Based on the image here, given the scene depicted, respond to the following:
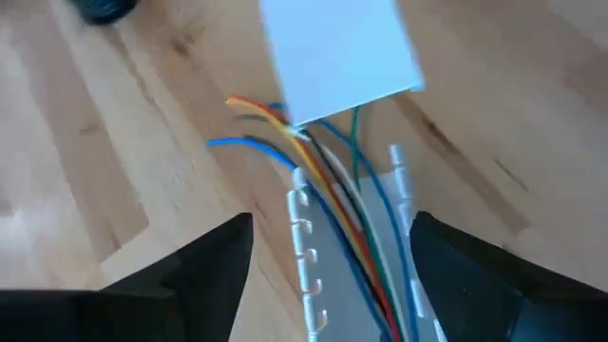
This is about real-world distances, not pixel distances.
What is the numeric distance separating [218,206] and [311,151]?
7.0 cm

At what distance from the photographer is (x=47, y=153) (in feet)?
0.833

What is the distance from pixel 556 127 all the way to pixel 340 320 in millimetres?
153

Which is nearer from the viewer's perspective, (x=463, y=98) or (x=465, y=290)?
(x=465, y=290)

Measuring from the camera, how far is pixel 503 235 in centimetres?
15.3

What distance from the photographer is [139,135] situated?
0.765 feet

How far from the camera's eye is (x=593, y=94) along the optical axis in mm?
159

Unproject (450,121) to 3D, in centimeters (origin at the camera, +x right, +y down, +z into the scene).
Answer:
(8.2, -3.0, 17.5)

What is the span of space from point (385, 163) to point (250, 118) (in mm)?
96

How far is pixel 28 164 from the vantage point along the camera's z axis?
25.7 centimetres

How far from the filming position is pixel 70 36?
0.286 m

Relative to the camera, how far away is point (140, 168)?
224 mm

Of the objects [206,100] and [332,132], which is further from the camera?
[206,100]

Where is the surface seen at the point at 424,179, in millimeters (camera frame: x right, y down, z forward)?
(65, 3, 170)

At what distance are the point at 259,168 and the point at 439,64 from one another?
0.420 ft

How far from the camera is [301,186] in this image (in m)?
0.186

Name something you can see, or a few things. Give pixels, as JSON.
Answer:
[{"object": "cables", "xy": [332, 195]}]
